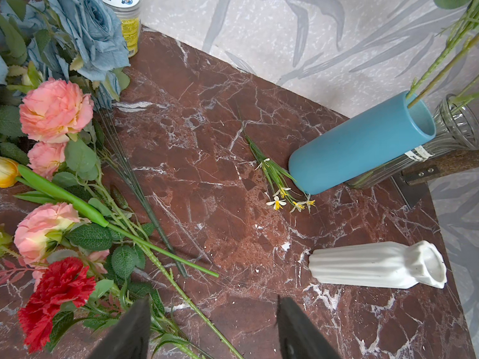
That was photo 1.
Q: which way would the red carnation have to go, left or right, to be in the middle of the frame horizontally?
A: right
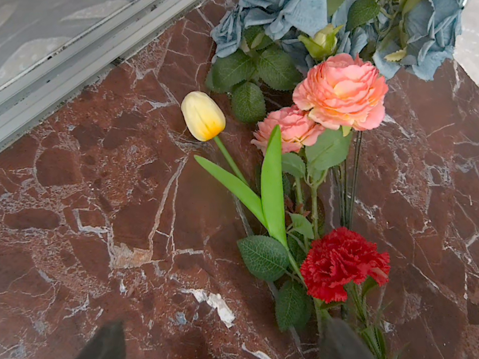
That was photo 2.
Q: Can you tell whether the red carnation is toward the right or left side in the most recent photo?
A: right
